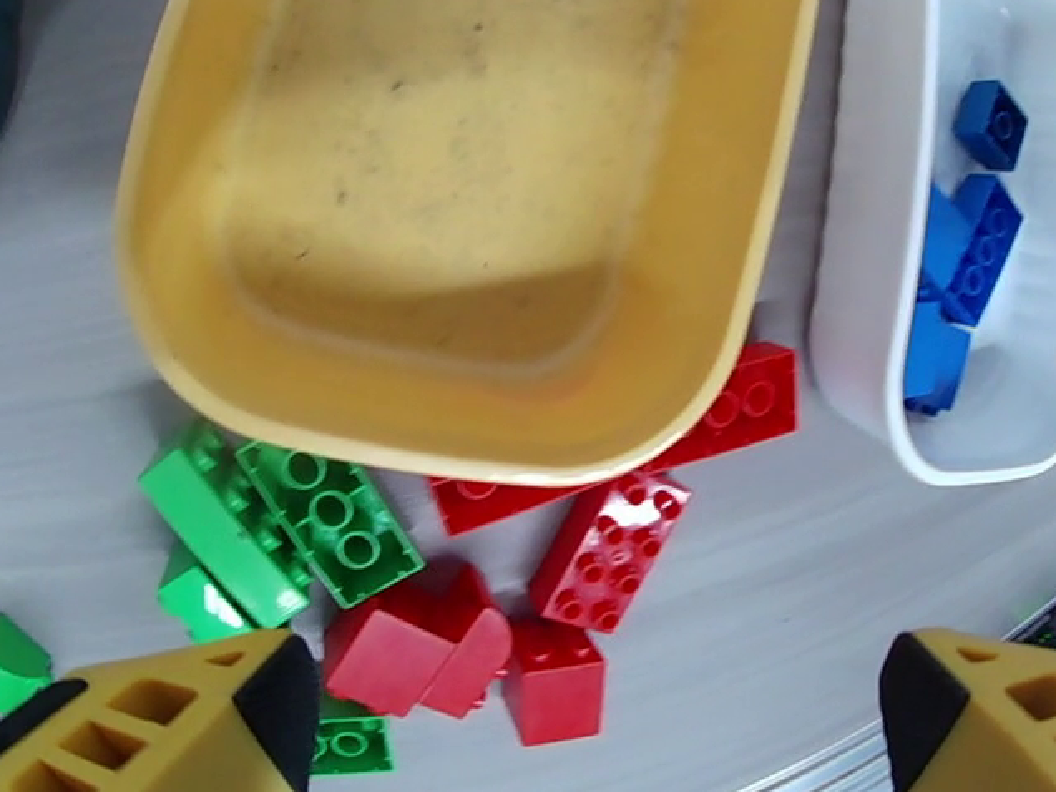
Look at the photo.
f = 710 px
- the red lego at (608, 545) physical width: 4 centimetres.
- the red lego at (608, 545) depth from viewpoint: 24 centimetres.
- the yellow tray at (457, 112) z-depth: 21 centimetres.
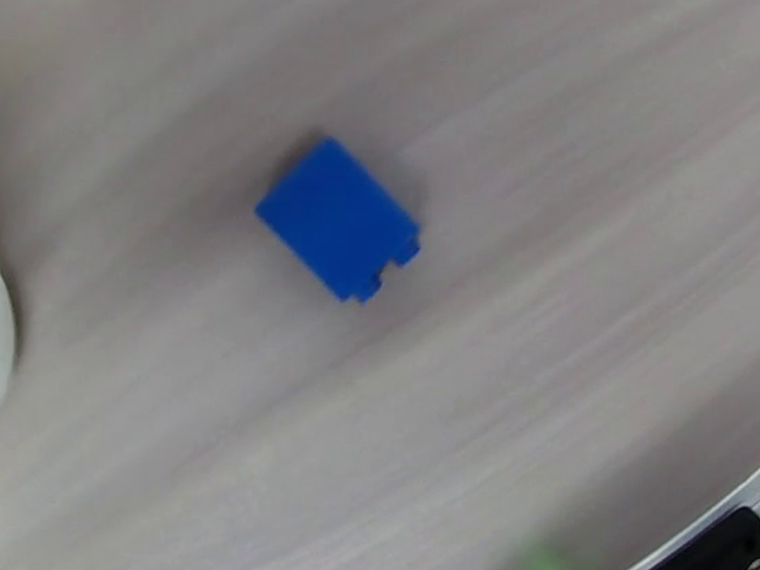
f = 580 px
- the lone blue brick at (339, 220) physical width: 4 centimetres.
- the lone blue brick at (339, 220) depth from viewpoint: 16 centimetres.
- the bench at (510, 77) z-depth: 16 centimetres.
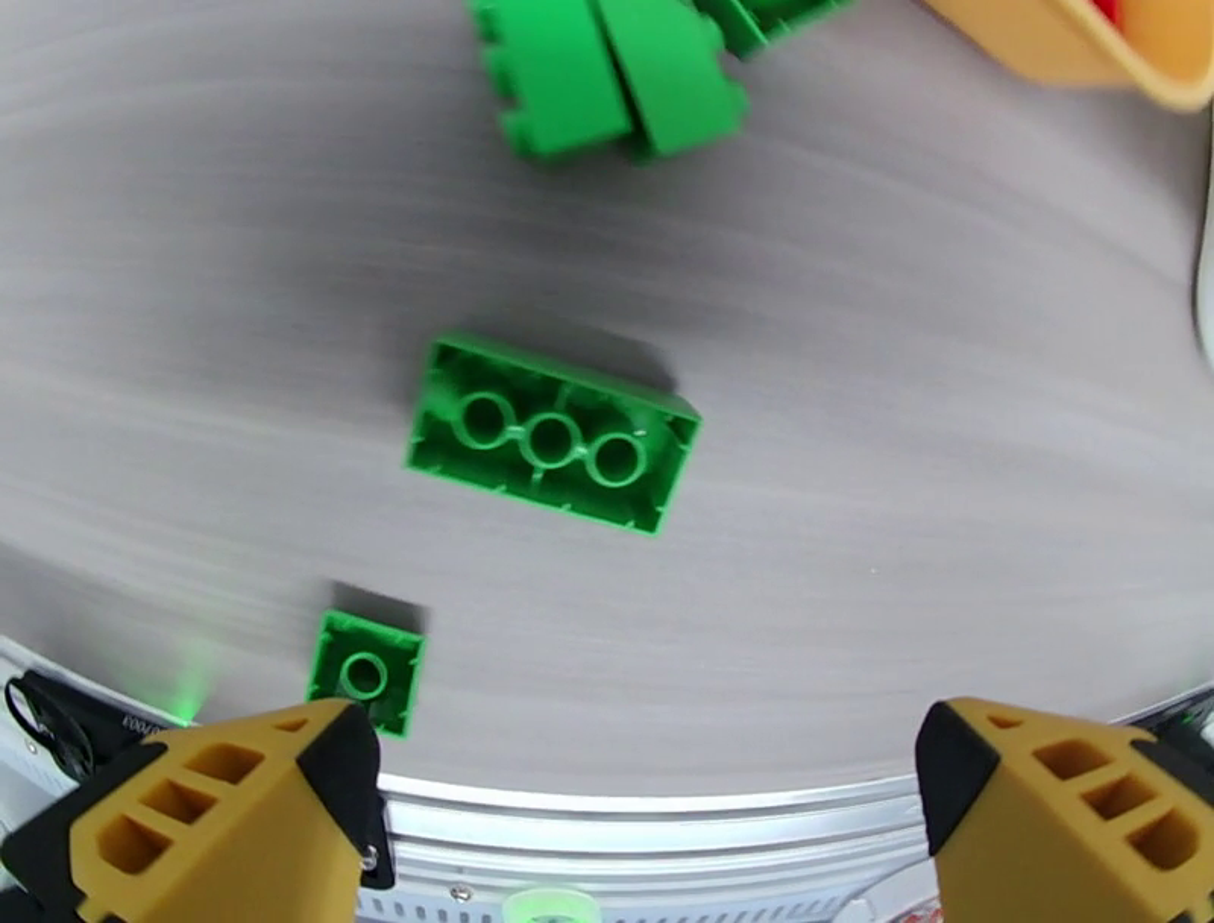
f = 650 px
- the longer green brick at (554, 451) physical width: 3 centimetres.
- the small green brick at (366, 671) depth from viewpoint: 16 centimetres.
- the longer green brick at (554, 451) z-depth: 15 centimetres.
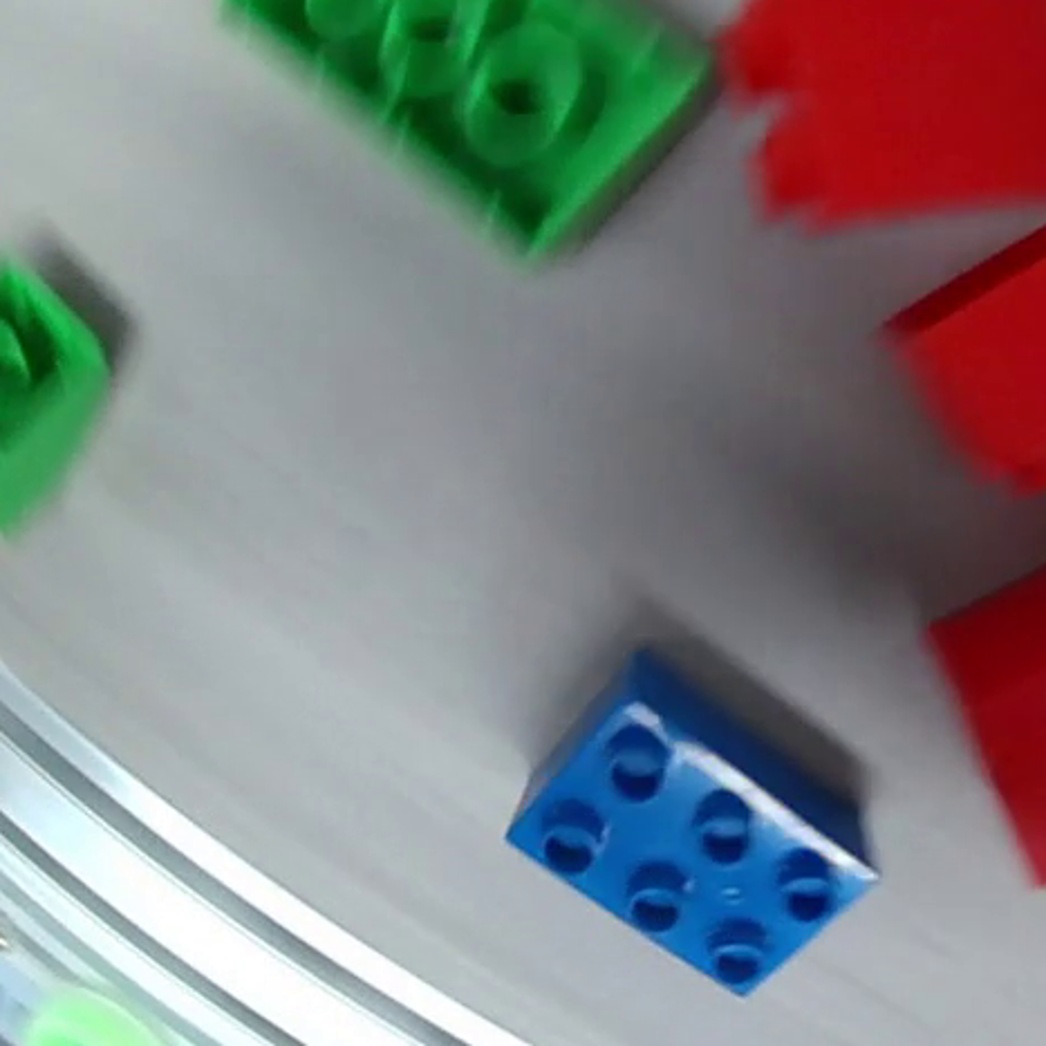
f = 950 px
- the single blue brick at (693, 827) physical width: 5 centimetres.
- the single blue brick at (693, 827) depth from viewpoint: 13 centimetres.
